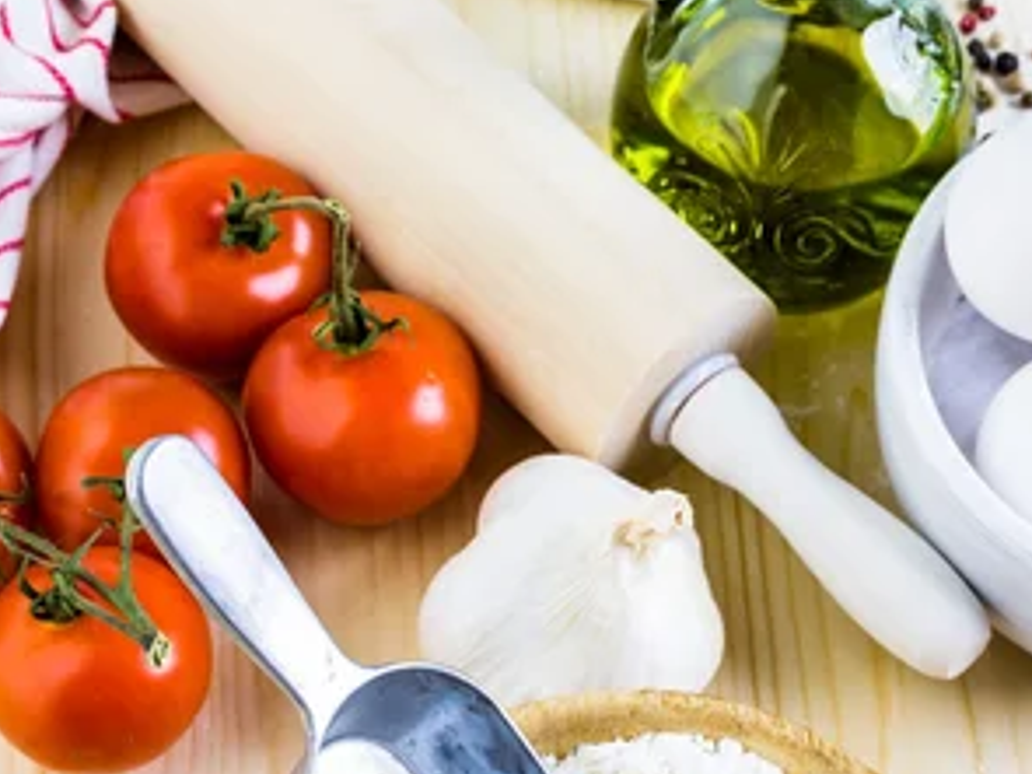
width of the red tomato @ (365, 415), in centimetres?
Approx. 5.0 cm
